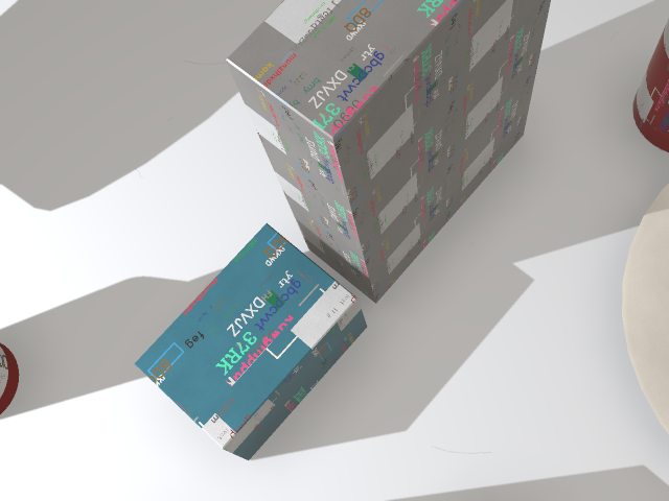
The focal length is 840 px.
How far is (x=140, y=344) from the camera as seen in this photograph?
0.554m

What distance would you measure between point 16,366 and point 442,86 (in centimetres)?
34.7

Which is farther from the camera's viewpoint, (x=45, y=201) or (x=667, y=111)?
(x=45, y=201)

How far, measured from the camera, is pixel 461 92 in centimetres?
41.0

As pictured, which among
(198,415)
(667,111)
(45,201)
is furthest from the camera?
(45,201)

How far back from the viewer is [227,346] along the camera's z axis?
0.476 metres

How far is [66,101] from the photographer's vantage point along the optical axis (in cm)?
62.4

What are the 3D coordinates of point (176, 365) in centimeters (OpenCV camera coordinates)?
(-9.0, 6.5, 47.6)

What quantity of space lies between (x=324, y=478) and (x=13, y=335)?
0.233 metres

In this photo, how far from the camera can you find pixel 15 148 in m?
0.615

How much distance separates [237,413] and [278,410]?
42 mm

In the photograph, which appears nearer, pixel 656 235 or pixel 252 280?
pixel 252 280

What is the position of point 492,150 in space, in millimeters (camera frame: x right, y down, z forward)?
(100, -63, 532)

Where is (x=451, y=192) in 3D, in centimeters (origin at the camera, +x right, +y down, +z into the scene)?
(7.2, -3.6, 51.5)

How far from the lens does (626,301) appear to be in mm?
506

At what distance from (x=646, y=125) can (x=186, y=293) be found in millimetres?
321

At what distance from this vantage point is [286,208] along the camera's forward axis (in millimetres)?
574

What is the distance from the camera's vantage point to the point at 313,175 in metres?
0.392

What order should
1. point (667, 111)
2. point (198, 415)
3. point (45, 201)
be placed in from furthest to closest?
1. point (45, 201)
2. point (667, 111)
3. point (198, 415)

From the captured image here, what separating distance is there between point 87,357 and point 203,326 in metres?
0.118

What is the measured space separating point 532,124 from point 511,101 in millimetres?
86

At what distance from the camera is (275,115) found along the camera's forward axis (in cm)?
35.5
